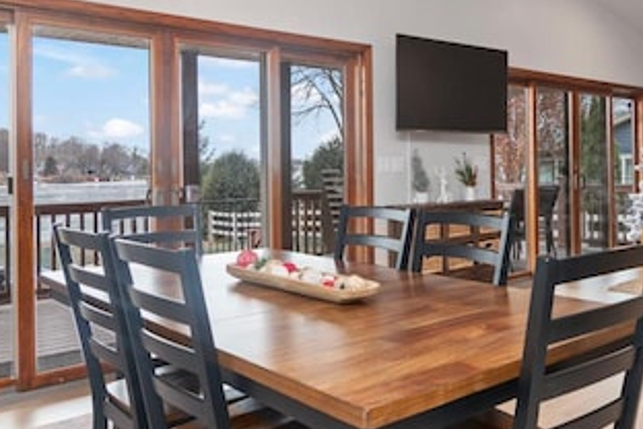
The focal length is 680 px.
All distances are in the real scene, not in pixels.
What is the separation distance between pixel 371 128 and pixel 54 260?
2302 mm

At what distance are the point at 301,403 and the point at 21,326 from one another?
2791 mm

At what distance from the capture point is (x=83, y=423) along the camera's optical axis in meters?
3.22

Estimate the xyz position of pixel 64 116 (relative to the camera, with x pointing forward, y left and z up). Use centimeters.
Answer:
(382, 135, 53)

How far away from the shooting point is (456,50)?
5338 millimetres

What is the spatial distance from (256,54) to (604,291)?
11.8ft

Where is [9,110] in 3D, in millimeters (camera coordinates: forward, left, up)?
(3635, 1555, 531)

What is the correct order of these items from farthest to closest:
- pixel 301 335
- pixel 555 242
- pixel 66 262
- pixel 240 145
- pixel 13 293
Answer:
1. pixel 555 242
2. pixel 240 145
3. pixel 13 293
4. pixel 66 262
5. pixel 301 335

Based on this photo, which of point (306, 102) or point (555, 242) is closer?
point (306, 102)

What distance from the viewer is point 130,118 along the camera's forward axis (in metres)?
4.02

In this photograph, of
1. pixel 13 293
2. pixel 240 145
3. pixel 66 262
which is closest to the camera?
pixel 66 262

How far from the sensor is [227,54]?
14.4ft

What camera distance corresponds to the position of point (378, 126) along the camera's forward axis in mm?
5055

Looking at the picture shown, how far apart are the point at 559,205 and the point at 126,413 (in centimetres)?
573

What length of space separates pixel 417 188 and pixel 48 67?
9.08ft

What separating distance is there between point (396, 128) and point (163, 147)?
1.85 metres

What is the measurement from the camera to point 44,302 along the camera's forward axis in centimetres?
393

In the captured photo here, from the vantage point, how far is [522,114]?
6.39 metres

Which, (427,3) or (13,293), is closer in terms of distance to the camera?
(13,293)

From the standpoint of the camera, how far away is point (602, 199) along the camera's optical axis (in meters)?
7.43

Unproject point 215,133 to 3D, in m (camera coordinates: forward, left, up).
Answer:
(4.36, 0.65, 0.51)

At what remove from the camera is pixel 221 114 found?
14.4 feet
